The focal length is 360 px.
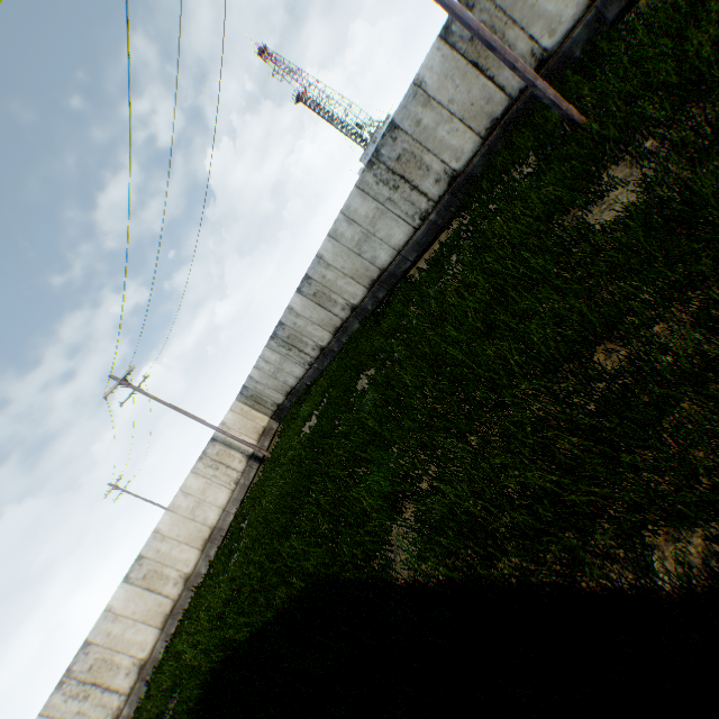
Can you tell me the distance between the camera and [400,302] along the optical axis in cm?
1288

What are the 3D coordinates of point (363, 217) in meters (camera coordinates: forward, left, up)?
(14.38, -0.16, 5.69)

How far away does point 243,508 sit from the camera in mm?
18703

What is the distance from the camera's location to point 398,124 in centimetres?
1189

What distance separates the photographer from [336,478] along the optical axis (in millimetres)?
9273

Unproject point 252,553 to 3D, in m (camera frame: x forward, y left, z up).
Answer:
(12.00, 3.58, -6.47)

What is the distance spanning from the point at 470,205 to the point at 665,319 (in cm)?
877

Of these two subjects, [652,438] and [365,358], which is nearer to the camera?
[652,438]

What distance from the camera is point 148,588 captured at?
18.4 metres

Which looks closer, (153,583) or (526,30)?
(526,30)

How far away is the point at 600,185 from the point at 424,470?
526cm

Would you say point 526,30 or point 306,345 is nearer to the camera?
point 526,30

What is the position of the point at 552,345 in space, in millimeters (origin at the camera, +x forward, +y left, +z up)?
(4426, -2372, 173)

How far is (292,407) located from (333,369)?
21.9ft

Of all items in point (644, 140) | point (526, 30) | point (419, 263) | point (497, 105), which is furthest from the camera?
point (419, 263)

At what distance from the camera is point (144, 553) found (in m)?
19.0

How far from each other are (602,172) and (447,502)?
605 cm

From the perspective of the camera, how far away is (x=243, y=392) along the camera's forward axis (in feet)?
83.0

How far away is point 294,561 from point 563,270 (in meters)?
8.18

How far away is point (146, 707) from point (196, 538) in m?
7.73

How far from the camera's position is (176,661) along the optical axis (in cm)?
1304

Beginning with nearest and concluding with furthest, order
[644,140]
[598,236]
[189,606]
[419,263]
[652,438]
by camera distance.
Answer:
[652,438] → [598,236] → [644,140] → [419,263] → [189,606]

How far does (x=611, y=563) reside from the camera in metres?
2.88
